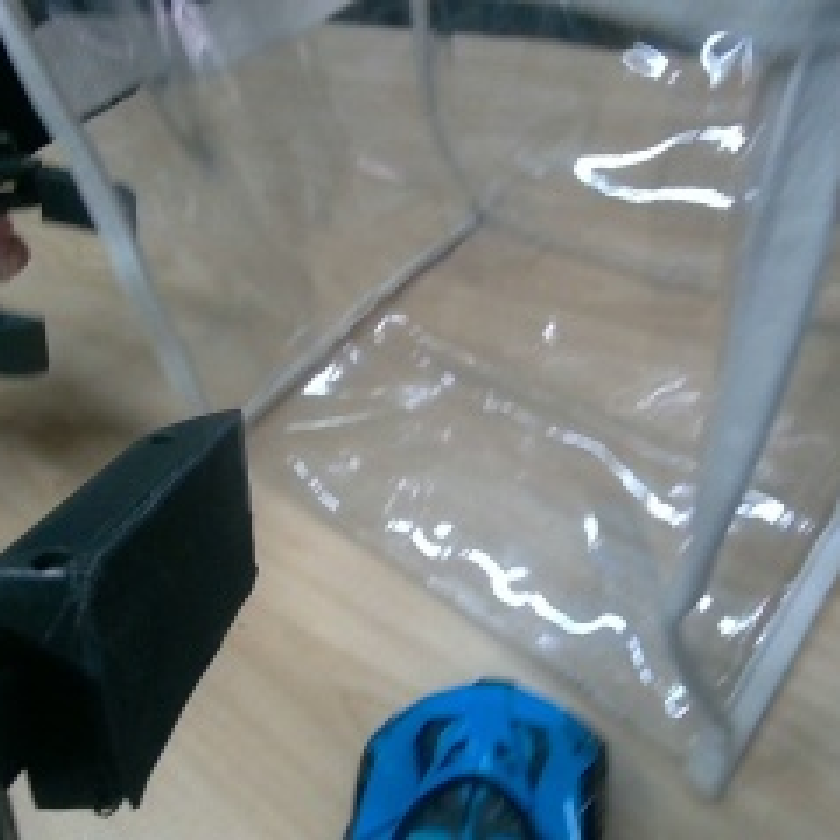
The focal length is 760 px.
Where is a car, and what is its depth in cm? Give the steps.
Location: (481, 778)
Edges: (365, 759), (603, 759)
Size in pixels = 603 - 365 = 238 px
Actual size: about 6.6 cm
Distance from the camera = focal length * actual size / size in pixels = 760 * 6.6 / 238 = 21.1 cm
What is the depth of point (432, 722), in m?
0.221
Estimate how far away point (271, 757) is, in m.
0.243
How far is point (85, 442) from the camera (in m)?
0.367
